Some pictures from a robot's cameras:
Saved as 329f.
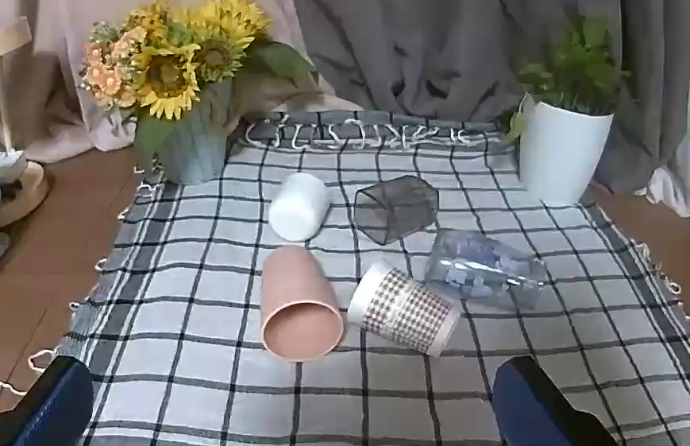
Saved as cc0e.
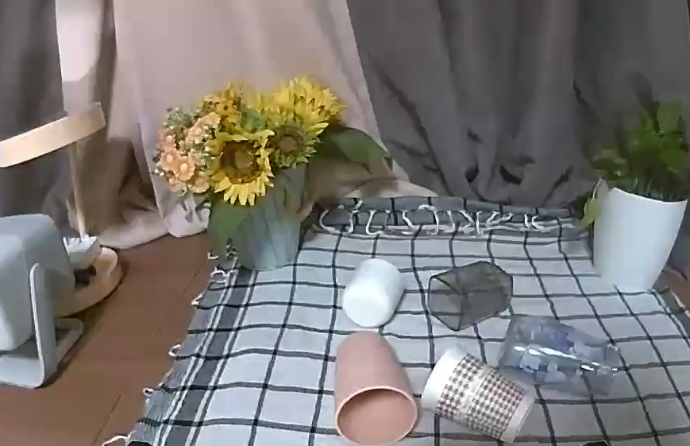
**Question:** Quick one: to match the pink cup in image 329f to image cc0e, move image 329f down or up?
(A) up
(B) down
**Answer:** B

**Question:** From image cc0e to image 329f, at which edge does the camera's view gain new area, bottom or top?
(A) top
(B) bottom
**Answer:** B

